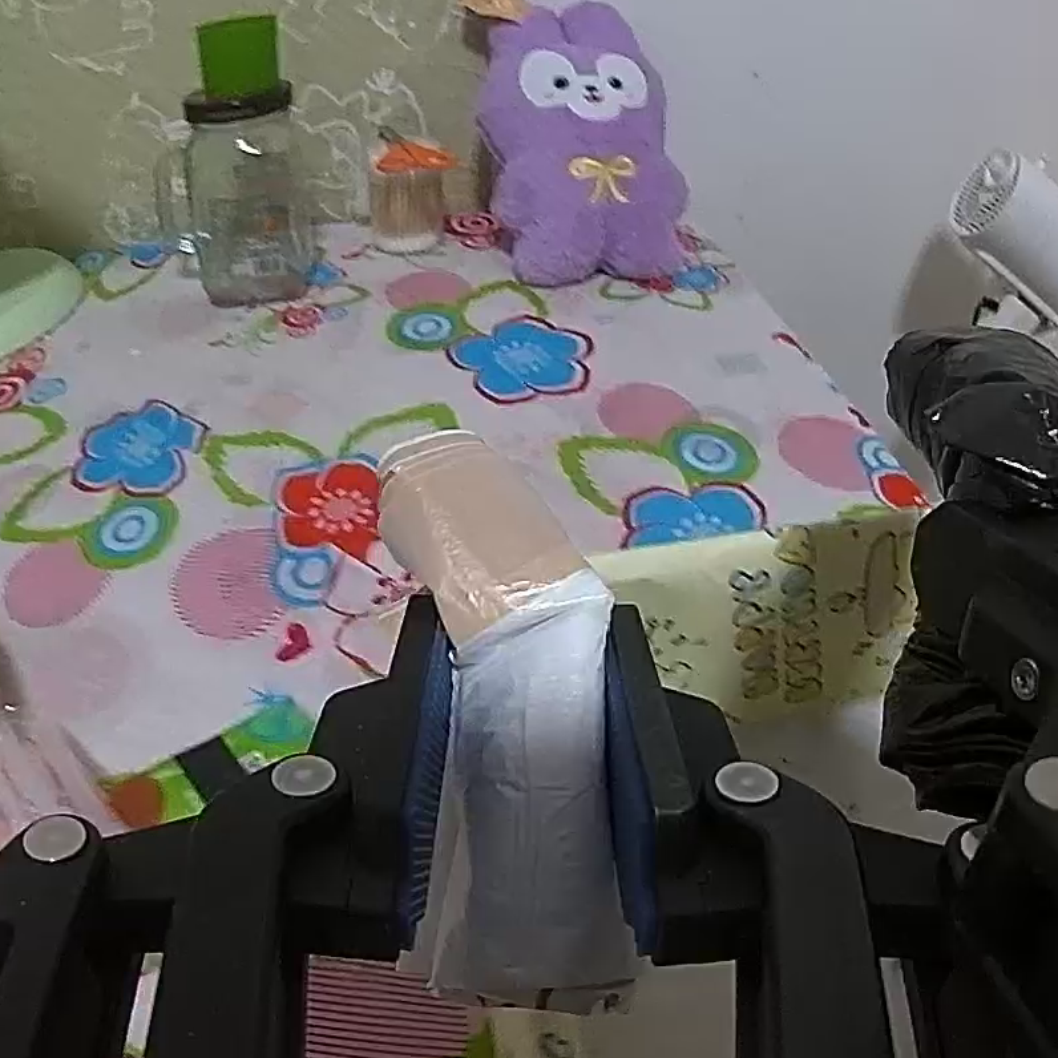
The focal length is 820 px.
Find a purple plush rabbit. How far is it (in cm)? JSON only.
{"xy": [588, 149], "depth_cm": 52.2}
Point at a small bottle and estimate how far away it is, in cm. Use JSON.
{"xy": [408, 189], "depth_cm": 55.9}
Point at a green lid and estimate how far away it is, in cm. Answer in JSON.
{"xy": [239, 57], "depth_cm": 44.3}
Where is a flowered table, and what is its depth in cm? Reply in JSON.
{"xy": [189, 468], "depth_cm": 38.1}
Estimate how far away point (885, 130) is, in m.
0.683
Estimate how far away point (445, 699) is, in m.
0.102
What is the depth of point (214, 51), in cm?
43.9
